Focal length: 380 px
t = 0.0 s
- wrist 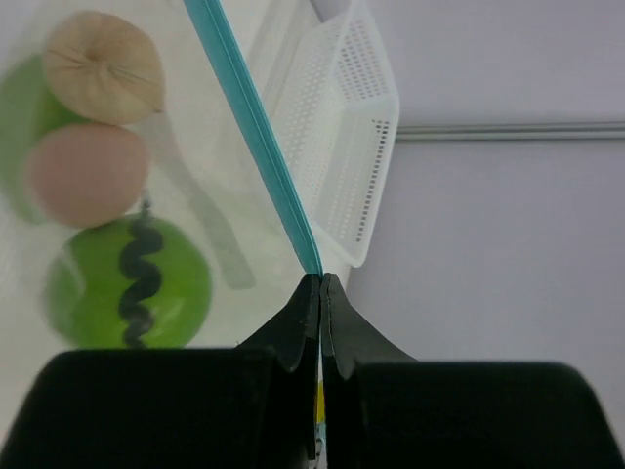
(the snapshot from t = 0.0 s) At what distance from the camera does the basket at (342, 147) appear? It's about 73.0 centimetres away.
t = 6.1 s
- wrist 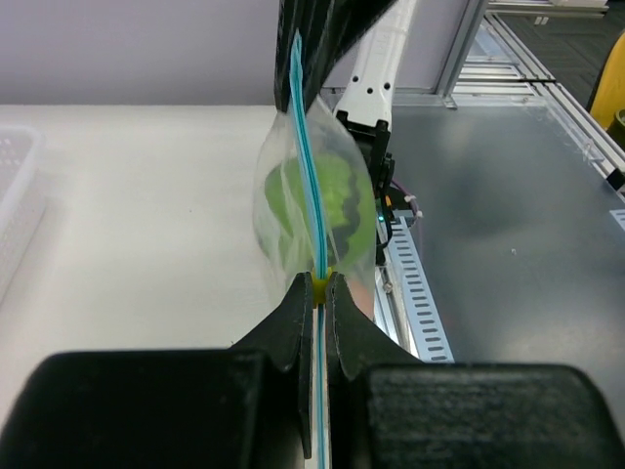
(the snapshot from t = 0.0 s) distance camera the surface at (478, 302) 76.8 centimetres.
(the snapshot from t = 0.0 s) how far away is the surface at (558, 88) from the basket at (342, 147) Just about 39.7 centimetres.
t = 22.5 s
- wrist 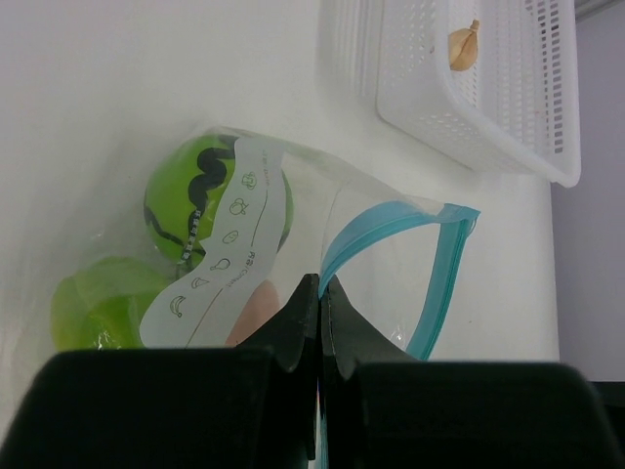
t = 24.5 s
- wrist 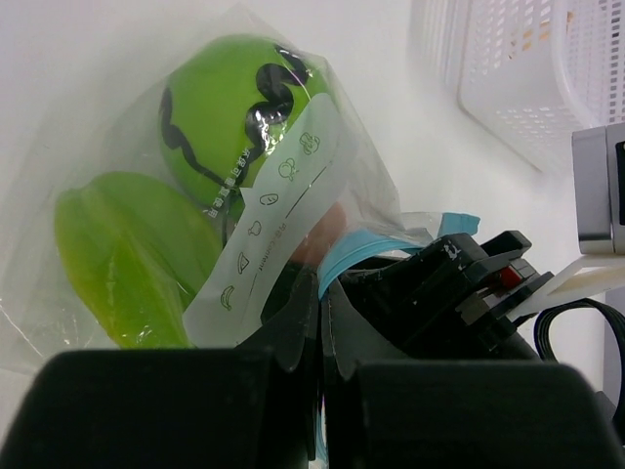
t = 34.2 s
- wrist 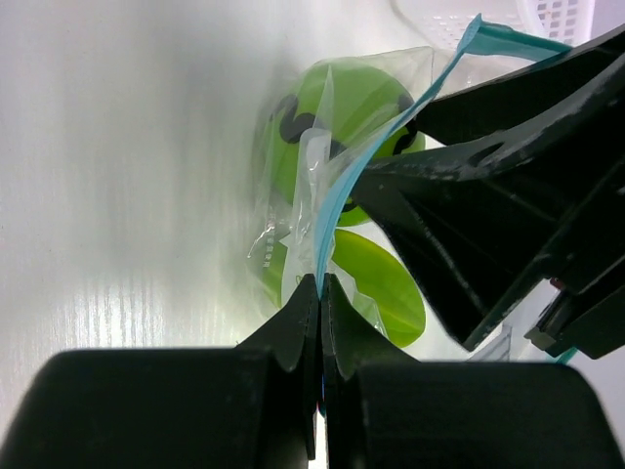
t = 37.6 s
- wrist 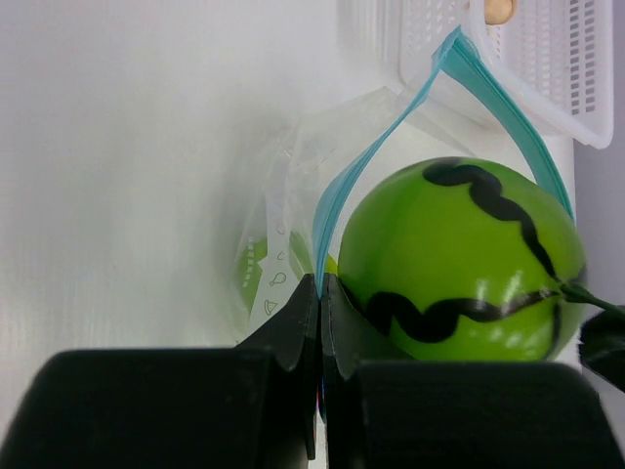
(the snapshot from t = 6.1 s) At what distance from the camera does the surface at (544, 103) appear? Depth: 78.6 centimetres.
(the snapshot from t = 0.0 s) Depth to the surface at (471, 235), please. Approximately 81.5 centimetres.
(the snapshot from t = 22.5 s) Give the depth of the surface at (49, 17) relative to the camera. 21.6 centimetres, roughly.
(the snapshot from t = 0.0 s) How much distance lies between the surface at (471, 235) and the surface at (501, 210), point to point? Estimated: 8.2 centimetres.
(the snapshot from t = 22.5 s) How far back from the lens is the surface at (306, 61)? About 33.0 centimetres.
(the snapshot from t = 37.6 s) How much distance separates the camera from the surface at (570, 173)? The depth is 59.6 centimetres.
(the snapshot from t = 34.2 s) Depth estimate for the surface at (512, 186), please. Roughly 9.6 centimetres from the viewpoint.
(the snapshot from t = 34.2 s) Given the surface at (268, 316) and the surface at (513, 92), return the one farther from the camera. The surface at (268, 316) lies farther out.
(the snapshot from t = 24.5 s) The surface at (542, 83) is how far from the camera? It's about 27.3 centimetres away.
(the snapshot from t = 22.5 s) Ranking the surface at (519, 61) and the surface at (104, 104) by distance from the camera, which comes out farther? I think the surface at (519, 61).
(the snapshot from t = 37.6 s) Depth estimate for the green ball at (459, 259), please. I'd estimate 10.3 centimetres.
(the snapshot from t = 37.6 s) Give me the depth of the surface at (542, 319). The camera is 10.1 centimetres from the surface at (542, 319).
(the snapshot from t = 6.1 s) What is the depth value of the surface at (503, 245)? The camera is 54.0 centimetres from the surface at (503, 245).
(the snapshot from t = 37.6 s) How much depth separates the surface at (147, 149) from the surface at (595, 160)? Depth difference is 38.0 centimetres.
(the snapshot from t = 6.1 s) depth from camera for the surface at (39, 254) It's about 45.7 centimetres away.
